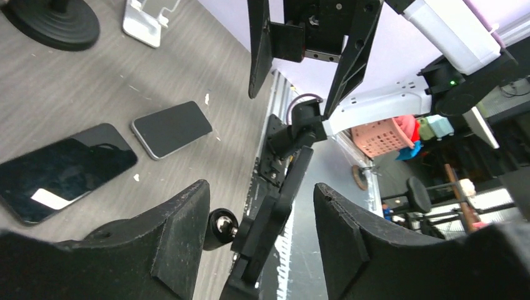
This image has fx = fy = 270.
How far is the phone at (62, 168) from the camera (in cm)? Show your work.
Physical span ≈ 7.2 cm
Edges: (49, 145), (80, 198)
Apparent span = √((80 − 49)² + (198 − 145)²) = 61 px
Distance from the camera = focal length × physical span / apparent span = 270 × 7.2 / 61 = 31.9 cm
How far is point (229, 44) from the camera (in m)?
0.707
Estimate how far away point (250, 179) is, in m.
0.546
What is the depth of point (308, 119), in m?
0.538
